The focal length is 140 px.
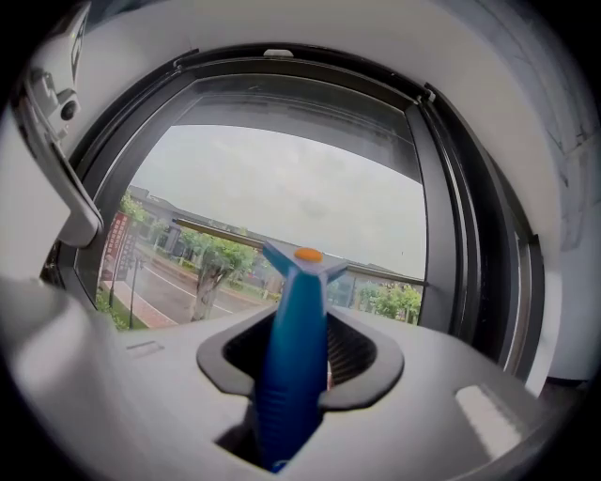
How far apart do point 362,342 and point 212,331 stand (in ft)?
0.237

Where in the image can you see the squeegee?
[293, 386]

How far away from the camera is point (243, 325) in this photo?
0.208ft

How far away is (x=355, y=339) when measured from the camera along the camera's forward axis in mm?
62

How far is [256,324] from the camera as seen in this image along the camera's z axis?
68mm

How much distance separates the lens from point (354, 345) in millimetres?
62

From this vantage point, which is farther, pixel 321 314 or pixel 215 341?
pixel 321 314

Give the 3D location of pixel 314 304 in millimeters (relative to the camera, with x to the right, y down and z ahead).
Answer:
(6, 38, 75)

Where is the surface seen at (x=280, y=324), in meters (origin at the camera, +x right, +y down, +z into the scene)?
(-0.013, 0.049, 0.071)

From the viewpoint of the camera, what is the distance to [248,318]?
0.072m

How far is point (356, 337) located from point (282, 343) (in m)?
0.039

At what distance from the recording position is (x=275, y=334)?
6.9 centimetres

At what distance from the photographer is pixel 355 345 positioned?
61mm

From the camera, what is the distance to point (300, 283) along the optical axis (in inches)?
3.25
